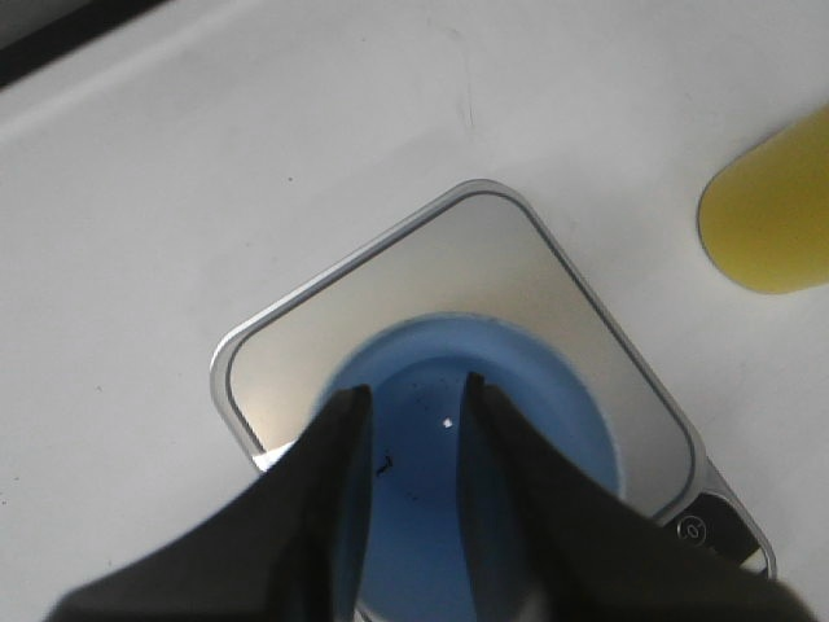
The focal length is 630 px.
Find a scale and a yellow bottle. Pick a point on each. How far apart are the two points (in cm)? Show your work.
Scale: pixel (476, 253), depth ≈ 24.4 cm
Yellow bottle: pixel (764, 210), depth ≈ 24.4 cm
Offset in the image plane ≈ 11.1 cm
Depth offset = 24.4 - 24.4 = 0.0 cm
Total distance = sqrt(offset in the image plane^2 + depth offset^2) = sqrt(11.1^2 + 0.0^2) = 11.1 cm
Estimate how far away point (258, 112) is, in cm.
28.9
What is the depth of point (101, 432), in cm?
25.8
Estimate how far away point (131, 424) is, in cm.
25.9
